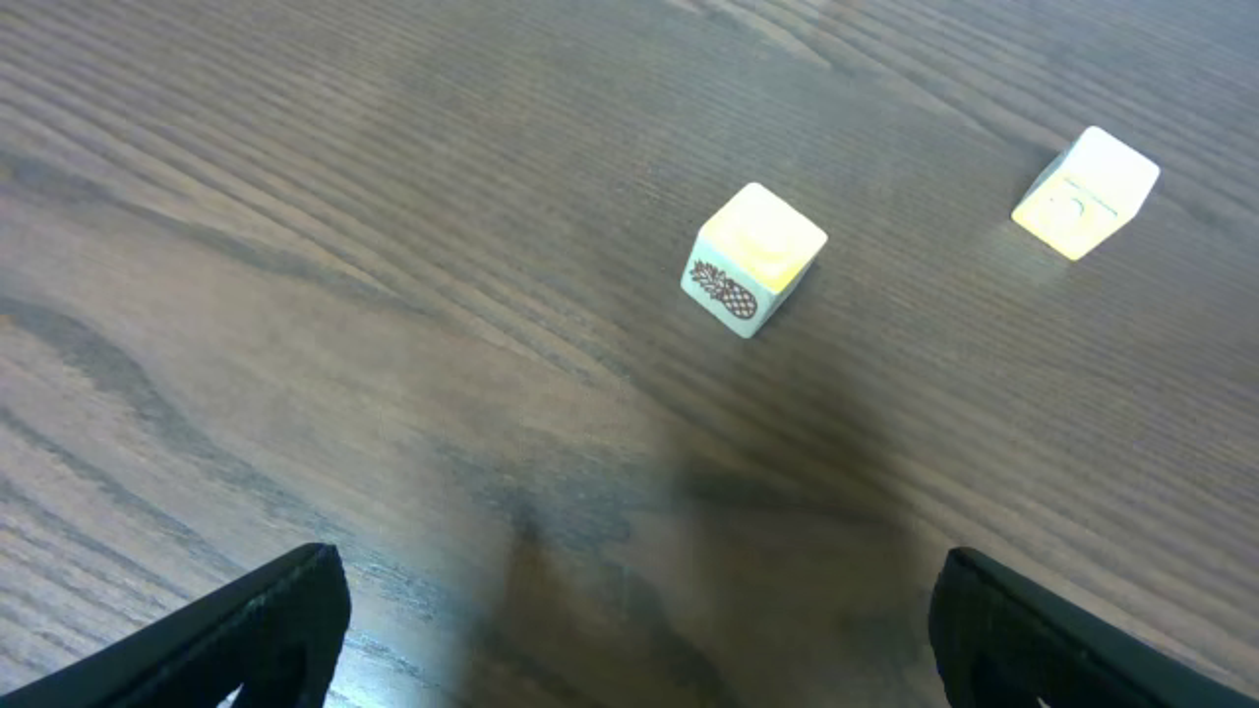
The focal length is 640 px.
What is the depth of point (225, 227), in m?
0.198
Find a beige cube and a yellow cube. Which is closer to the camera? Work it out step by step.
Beige cube: at (1086, 191), depth: about 21.9 cm
Yellow cube: at (754, 260), depth: about 18.2 cm
Compare the depths: 18.2 < 21.9
Closer to the camera: yellow cube
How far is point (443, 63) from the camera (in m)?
0.239
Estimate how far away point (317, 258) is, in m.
0.198
